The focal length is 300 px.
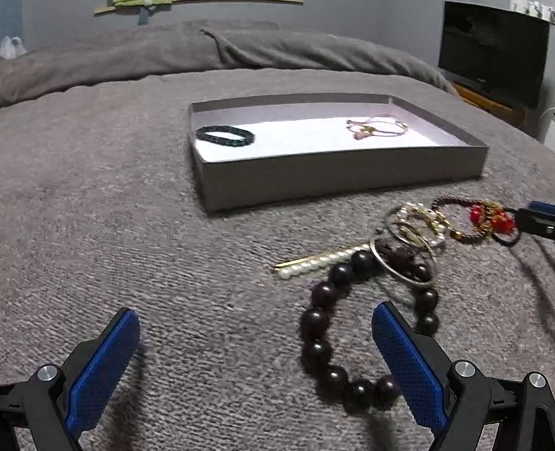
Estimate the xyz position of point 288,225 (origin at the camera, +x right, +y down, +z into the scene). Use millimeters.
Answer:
(7, 0, 190)

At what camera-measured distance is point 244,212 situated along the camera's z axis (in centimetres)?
20.0

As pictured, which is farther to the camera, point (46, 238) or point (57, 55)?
point (57, 55)

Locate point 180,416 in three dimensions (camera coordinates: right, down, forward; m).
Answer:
(-0.039, 0.081, 0.102)

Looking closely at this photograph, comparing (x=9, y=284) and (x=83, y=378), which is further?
(x=9, y=284)

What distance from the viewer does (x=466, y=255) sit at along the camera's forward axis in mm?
186

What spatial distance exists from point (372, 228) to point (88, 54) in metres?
0.941

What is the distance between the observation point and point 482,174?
0.276 meters

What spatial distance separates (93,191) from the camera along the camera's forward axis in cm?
22.4

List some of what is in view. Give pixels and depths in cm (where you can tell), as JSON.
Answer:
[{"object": "big dark-bead bracelet", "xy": [354, 342]}, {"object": "pearl hairpin", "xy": [320, 263], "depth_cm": 16.3}, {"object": "grey box", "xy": [334, 178], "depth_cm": 21.0}, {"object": "black bracelet", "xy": [226, 135]}, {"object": "bed", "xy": [64, 221], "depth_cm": 18.6}, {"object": "pink cord bracelet", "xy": [378, 127]}]

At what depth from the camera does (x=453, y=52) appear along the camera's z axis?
4.141 feet

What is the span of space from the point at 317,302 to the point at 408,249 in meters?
0.076

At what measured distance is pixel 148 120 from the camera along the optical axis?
14.92 inches

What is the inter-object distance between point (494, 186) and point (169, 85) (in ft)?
2.042

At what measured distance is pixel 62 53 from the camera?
2.350ft

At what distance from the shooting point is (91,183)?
23.7 centimetres

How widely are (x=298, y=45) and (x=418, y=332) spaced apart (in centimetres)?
82.4
